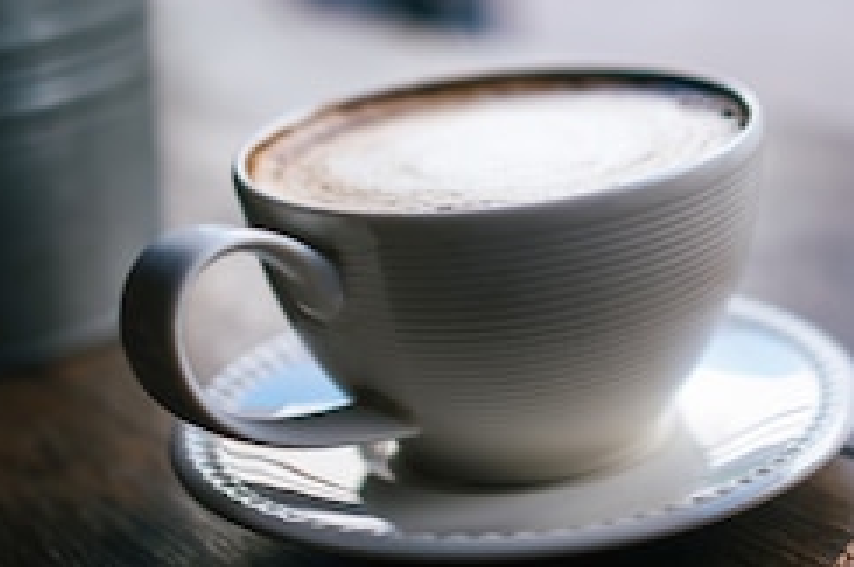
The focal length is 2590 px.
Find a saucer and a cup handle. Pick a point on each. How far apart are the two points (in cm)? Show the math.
Saucer: pixel (649, 495), depth ≈ 52.5 cm
Cup handle: pixel (169, 334), depth ≈ 49.2 cm
Gap across the image ≈ 9.7 cm
Depth gap = 52.5 - 49.2 = 3.3 cm
Distance = √(gap across the image² + depth gap²) = √(9.7² + 3.3²) = 10.2 cm
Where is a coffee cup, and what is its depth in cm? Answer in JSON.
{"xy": [481, 267], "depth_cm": 49.2}
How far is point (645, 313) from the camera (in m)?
0.513
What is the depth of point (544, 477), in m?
0.534
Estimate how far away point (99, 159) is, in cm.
67.3
